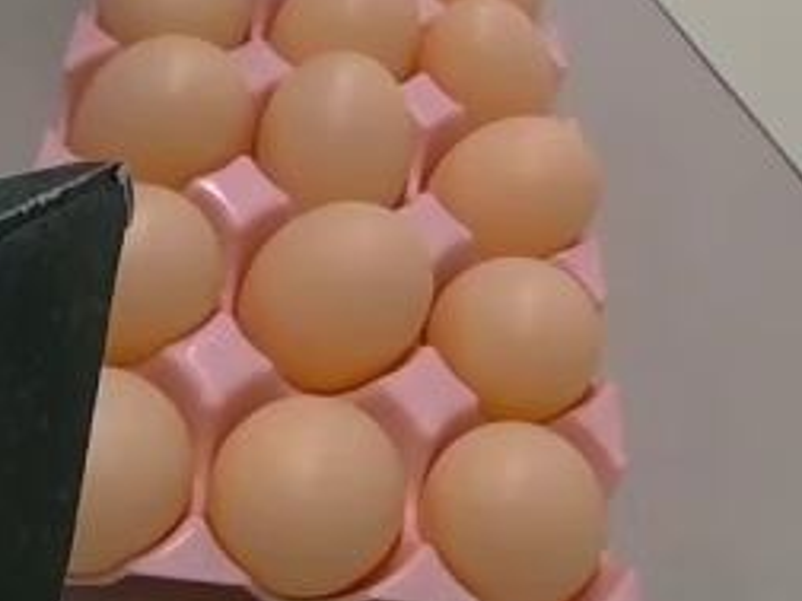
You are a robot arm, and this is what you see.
Input: Quick one: is the egg at (310, 478) under 9 cm wide?
Output: yes
